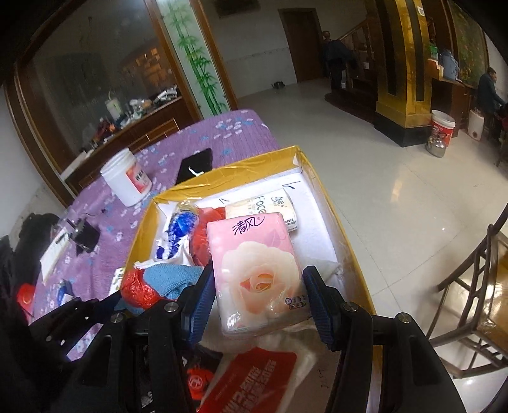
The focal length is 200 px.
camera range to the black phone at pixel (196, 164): 15.0 inches
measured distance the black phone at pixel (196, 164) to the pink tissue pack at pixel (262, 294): 13.5 inches
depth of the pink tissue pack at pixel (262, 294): 4.1 inches
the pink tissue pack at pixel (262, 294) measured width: 2.0 inches
